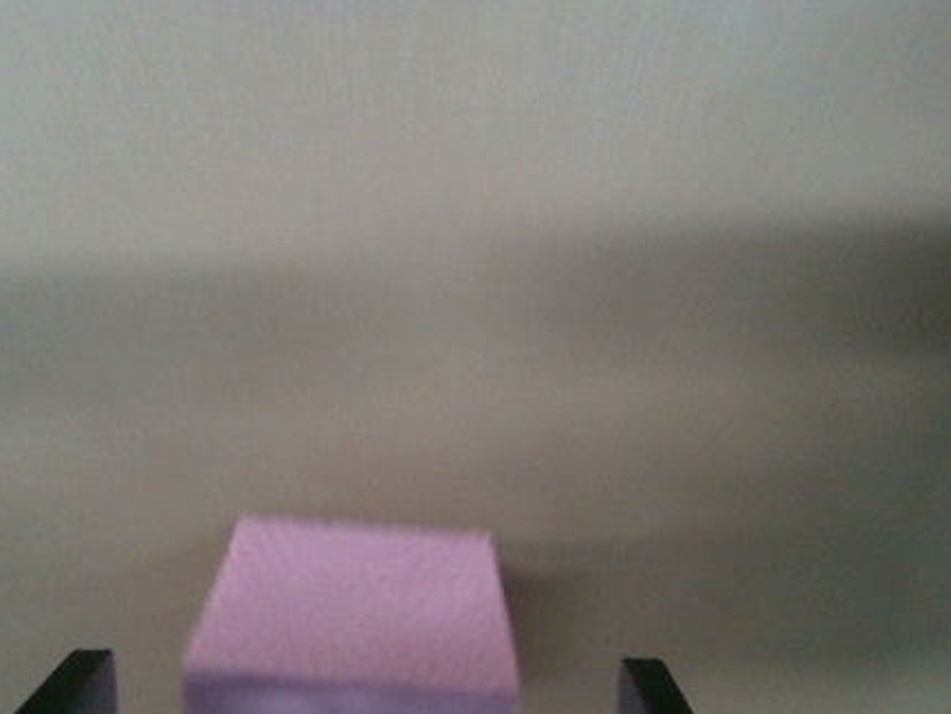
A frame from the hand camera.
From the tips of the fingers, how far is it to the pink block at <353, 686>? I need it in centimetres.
2.5 cm.
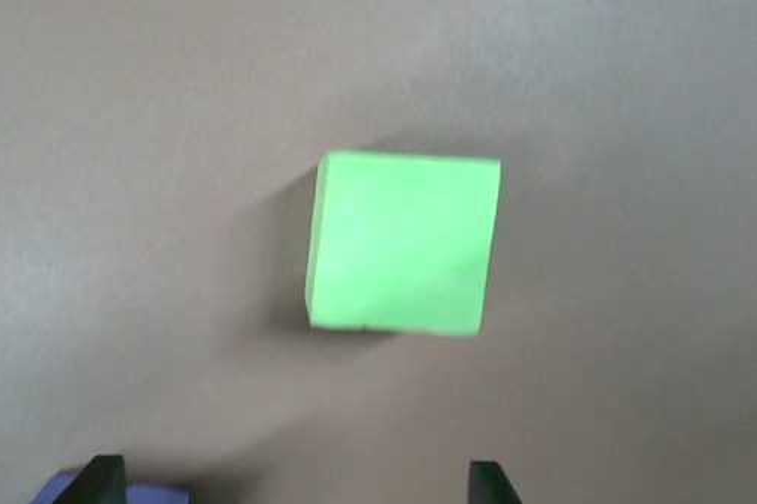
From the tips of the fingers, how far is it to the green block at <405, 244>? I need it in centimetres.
8.6 cm.
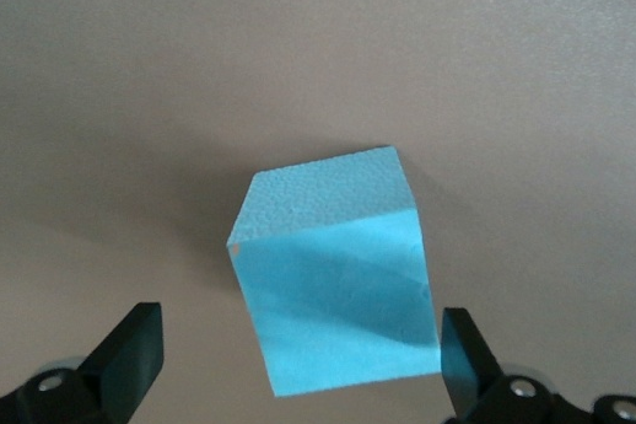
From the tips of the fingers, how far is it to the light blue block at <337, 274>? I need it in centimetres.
3.7 cm.
